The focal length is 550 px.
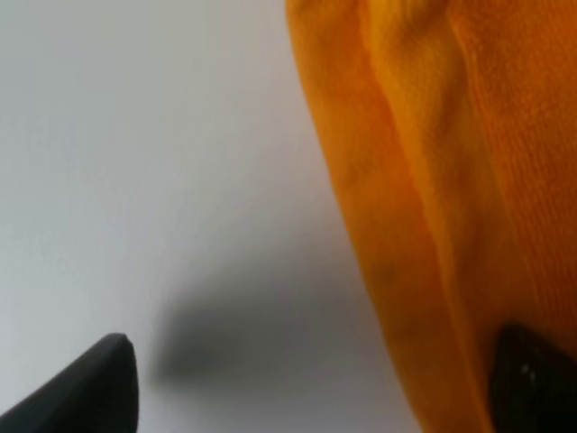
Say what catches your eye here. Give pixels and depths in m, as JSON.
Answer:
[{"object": "towel", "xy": [451, 180], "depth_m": 0.117}]

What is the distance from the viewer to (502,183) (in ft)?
0.388

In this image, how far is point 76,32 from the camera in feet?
0.458

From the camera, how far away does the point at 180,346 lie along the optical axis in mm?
140

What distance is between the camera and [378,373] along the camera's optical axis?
0.138m

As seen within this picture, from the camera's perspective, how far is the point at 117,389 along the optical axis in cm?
10.1

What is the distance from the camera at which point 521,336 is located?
0.343 ft

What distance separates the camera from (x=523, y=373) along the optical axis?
0.329 ft

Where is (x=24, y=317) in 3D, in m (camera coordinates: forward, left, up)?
(0.142, 0.068, -0.027)

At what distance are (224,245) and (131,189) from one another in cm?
2.8

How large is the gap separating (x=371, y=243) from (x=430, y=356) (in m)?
0.029

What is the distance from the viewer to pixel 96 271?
14.1 centimetres

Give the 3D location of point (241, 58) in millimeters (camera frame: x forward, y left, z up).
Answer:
(137, 12, 39)

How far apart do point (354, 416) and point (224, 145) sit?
7.5 centimetres

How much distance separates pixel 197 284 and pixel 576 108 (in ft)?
0.315
